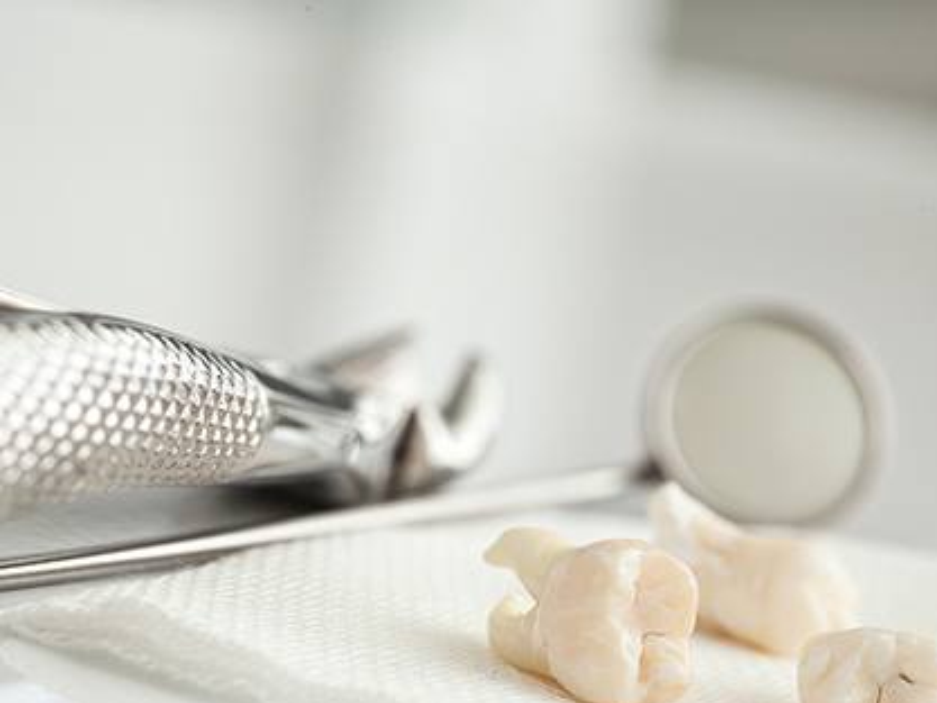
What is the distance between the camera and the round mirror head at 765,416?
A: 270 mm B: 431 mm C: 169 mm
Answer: A
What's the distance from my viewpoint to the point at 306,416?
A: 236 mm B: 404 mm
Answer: A
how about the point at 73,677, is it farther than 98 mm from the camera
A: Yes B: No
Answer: A
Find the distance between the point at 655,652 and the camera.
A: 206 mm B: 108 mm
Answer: A
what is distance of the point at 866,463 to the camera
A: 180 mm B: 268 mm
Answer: B
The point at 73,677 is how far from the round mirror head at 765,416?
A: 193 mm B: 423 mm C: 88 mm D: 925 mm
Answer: C
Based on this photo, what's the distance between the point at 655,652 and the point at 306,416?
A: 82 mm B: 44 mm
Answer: B
